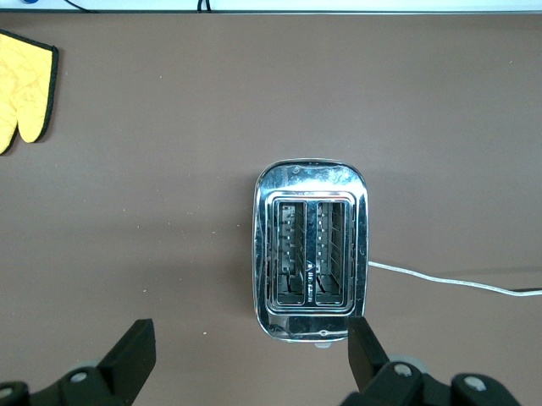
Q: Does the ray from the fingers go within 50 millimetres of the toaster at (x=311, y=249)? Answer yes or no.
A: No.
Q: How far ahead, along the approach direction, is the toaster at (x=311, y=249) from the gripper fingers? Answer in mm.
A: 274 millimetres.
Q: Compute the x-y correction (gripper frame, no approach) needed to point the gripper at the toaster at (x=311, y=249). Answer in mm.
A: 65 millimetres right, then 33 millimetres down.
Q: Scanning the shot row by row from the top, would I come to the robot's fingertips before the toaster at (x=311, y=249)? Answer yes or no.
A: No.
